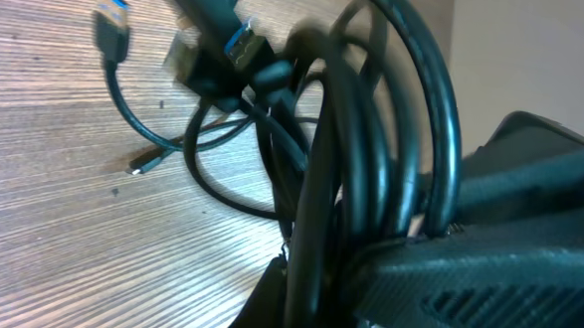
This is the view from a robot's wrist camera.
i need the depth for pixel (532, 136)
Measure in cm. 9.6 cm
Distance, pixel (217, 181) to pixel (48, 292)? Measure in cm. 15.5 cm
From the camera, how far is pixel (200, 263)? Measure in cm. 32.4 cm
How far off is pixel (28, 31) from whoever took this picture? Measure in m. 0.203 m
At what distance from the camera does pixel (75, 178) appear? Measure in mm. 233 mm
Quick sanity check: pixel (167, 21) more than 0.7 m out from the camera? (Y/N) N
